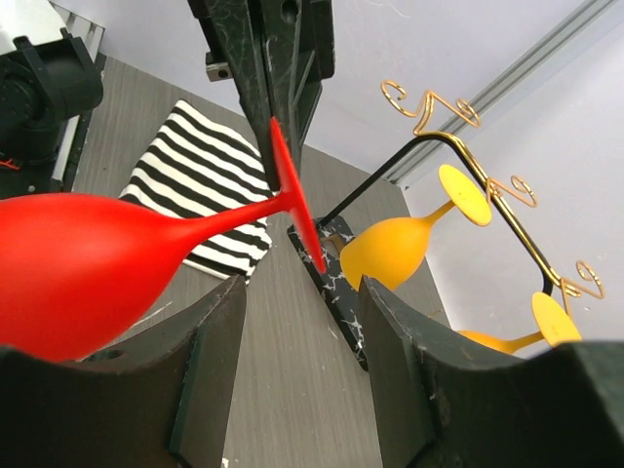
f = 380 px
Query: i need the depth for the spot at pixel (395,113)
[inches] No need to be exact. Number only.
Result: 34
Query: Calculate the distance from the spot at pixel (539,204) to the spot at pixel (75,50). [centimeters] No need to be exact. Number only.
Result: 76
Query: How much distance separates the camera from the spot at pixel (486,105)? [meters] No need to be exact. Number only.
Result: 0.85
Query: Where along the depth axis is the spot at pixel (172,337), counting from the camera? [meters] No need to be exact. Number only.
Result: 0.08
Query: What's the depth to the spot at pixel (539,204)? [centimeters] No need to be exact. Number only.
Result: 72
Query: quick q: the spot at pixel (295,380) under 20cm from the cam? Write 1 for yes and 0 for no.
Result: 0
